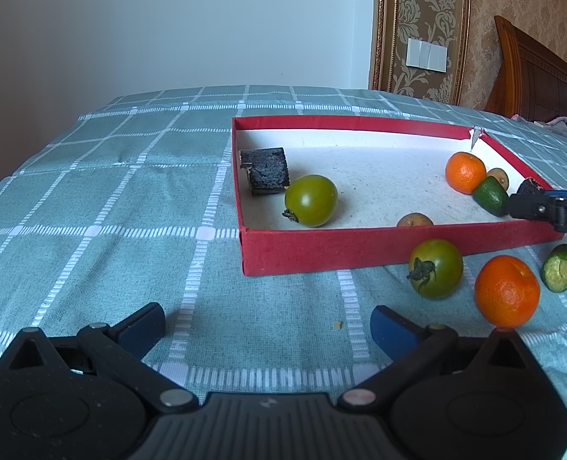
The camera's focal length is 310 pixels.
1. Camera-to-spot at pixel column 90, row 220 range? Measure in centimetres. Return JSON.
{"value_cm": 22}
2. Estimate depth: the spot at pixel column 78, row 75. Measure in centimetres. Return JSON.
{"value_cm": 62}
3. Camera-to-spot at pixel column 446, row 37 range? Measure in centimetres. Return JSON.
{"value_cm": 77}
4. Estimate depth: the spot at pixel column 95, row 129. Measure in centimetres. Return JSON.
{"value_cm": 40}
